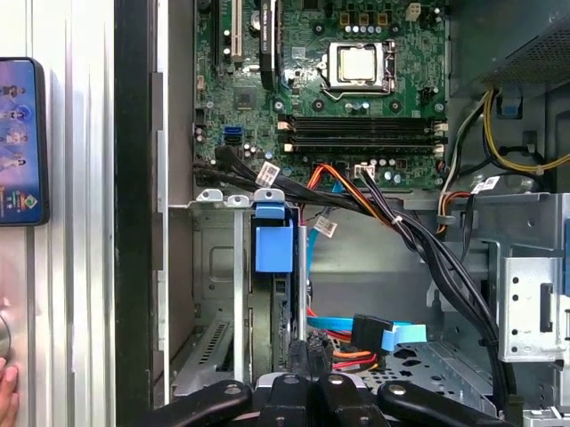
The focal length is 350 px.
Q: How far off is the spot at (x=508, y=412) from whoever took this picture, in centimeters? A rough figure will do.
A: approx. 20 centimeters
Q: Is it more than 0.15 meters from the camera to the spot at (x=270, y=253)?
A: yes
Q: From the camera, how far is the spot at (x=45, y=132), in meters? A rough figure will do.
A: approx. 0.35 meters
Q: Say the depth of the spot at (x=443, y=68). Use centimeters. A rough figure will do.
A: approx. 35 centimeters
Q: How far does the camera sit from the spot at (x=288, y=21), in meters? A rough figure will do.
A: approx. 0.34 meters
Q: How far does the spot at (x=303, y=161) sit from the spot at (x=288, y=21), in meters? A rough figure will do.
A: approx. 0.14 meters
